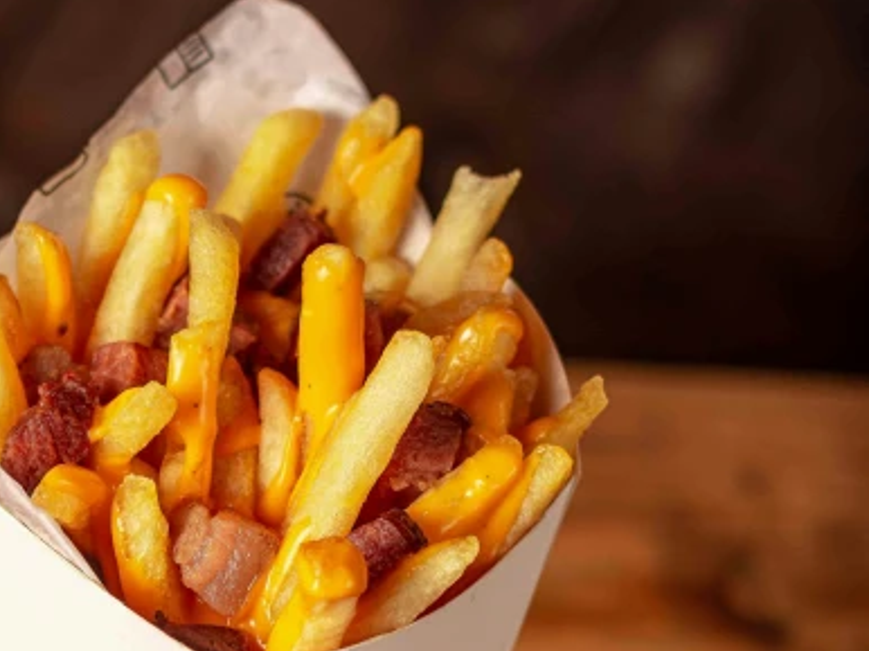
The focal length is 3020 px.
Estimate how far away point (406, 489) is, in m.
0.492
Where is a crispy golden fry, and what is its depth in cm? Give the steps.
Pixel: (347, 465)
Edge pixels: (253, 625), (424, 336)
Span in pixels = sqrt((424 - 253)**2 + (625 - 336)**2) = 336 px
Actual span ~ 5.2 cm
Depth = focal length * actual span / span in pixels = 3020 * 5.2 / 336 = 46.7 cm
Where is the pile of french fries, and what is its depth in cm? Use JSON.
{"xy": [284, 388], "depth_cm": 49.6}
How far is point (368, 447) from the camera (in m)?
0.466
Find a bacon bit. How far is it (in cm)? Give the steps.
Pixel: (221, 555)
Edge pixels: (187, 505), (248, 595)
Span in pixels = sqrt((248 - 187)**2 + (595 - 505)**2) = 109 px
Actual span ~ 1.7 cm
Depth = focal length * actual span / span in pixels = 3020 * 1.7 / 109 = 47.1 cm
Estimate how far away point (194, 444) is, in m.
0.484
